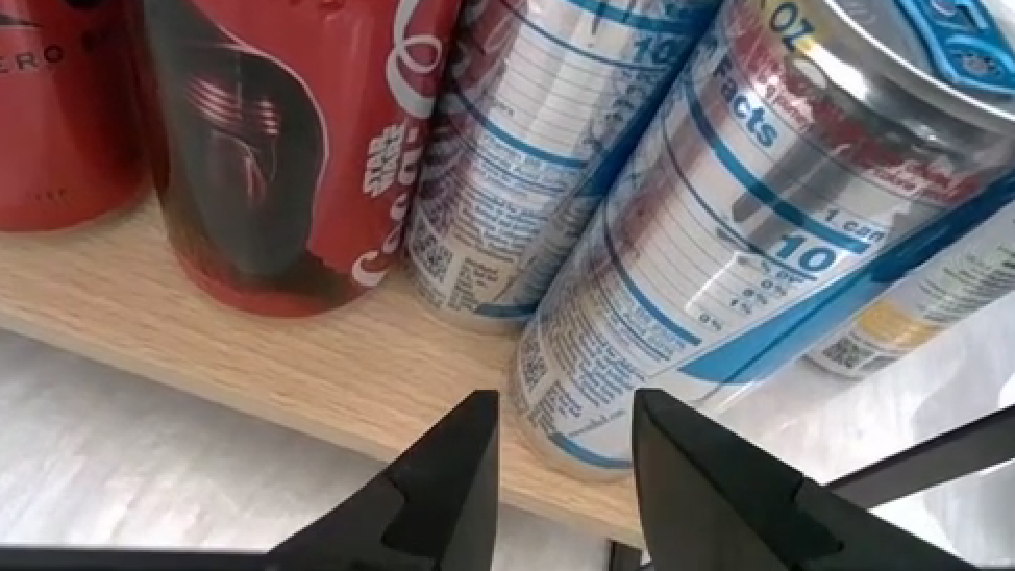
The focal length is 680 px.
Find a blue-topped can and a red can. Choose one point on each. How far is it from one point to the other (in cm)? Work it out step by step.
Blue-topped can: at (897, 82), depth: about 8.4 cm
Red can: at (294, 15), depth: about 10.3 cm
Offset in the image plane: about 8.3 cm
Depth offset = 10.3 - 8.4 = 1.9 cm
Total distance = sqrt(offset in the image plane^2 + depth offset^2) = sqrt(8.3^2 + 1.9^2) = 8.5 cm
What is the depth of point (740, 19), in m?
0.10
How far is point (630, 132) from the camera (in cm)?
13.5
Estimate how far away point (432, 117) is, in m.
0.15
